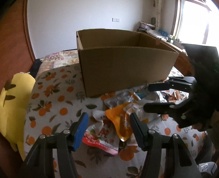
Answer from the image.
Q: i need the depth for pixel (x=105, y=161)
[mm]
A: 113 millimetres
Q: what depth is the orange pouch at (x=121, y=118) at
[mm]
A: 149 millimetres
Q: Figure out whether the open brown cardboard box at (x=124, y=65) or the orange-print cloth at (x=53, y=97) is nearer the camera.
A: The open brown cardboard box
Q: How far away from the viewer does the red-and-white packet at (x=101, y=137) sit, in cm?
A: 13.4 centimetres
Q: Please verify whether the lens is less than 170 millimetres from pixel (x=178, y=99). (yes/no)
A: No
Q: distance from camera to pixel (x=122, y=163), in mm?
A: 111 millimetres
